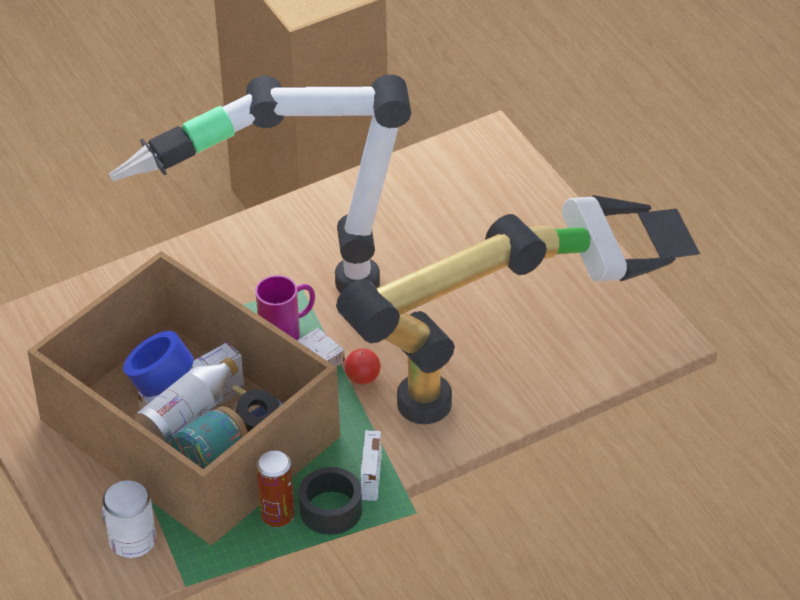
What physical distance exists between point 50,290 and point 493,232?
82.3 centimetres

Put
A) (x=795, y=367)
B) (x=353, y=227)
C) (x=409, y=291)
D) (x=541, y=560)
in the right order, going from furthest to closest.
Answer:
1. (x=795, y=367)
2. (x=541, y=560)
3. (x=353, y=227)
4. (x=409, y=291)

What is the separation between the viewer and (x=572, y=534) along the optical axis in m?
4.949

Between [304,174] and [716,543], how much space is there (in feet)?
3.925

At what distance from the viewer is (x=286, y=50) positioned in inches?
195.23

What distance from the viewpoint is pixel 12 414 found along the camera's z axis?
3.943m

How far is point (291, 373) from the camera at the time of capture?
12.695 feet

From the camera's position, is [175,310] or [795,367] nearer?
[175,310]

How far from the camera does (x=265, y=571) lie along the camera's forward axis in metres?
4.894

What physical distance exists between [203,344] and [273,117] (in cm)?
40.8

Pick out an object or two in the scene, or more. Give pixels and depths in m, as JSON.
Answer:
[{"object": "bottle", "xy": [186, 399], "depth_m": 3.735}]

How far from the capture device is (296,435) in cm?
378.4

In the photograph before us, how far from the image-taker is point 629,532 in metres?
4.950

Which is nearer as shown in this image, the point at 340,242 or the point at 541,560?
the point at 340,242

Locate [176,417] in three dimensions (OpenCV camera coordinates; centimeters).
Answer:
(-35.0, 18.4, 372.0)

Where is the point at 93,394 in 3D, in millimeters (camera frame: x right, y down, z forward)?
(-483, 149, 3743)

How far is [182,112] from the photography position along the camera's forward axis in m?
5.883

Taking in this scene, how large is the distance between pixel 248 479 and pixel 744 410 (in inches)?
68.96
